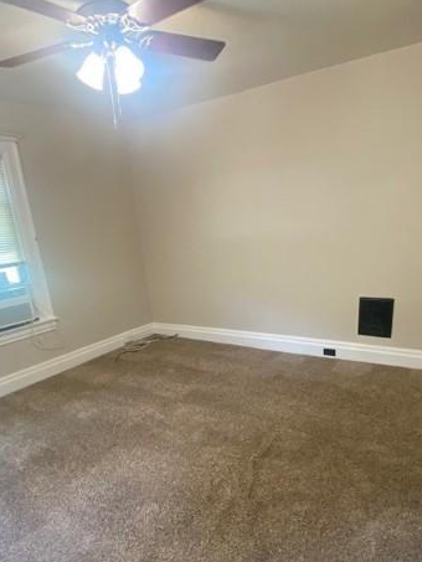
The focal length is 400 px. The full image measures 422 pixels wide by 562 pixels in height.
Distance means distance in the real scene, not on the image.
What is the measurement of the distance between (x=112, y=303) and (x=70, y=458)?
2174mm

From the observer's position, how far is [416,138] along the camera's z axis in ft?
9.87

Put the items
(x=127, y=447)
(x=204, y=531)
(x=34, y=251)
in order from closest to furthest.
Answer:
(x=204, y=531), (x=127, y=447), (x=34, y=251)

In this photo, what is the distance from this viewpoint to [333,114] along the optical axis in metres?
3.31

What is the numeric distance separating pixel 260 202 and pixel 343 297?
1119mm

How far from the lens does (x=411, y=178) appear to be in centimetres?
305

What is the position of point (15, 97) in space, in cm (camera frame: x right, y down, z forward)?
(-153, -138, 346)

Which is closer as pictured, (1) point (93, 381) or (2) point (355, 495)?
(2) point (355, 495)

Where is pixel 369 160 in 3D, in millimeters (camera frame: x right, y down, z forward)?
(1183, -853, 3202)

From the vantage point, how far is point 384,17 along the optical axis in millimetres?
2523

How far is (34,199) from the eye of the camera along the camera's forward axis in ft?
12.0

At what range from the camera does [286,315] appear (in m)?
3.76

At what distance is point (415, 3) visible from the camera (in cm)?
238

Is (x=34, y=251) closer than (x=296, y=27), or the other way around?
(x=296, y=27)

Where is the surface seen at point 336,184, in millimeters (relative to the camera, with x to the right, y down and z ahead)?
(996, -719, 3354)

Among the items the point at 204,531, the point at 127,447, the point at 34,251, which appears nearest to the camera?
the point at 204,531

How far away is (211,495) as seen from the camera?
1.86 meters

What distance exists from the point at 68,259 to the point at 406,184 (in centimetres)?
294

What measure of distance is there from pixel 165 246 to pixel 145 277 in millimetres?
479

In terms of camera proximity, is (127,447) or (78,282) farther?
(78,282)

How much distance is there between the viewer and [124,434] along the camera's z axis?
2.51 meters

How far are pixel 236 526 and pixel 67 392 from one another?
2.10m

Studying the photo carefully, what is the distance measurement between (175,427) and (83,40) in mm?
2153
